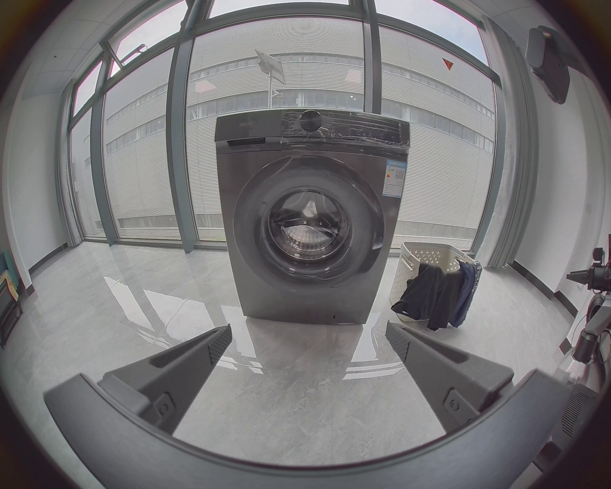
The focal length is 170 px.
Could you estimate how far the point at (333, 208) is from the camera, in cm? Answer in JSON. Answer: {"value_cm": 50.1}
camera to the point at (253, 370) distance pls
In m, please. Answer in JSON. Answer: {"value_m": 0.522}
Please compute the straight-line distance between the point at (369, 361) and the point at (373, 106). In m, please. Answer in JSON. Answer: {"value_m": 1.388}
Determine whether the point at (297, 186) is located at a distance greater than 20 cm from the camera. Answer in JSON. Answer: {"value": true}
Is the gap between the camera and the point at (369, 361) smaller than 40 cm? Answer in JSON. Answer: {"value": false}
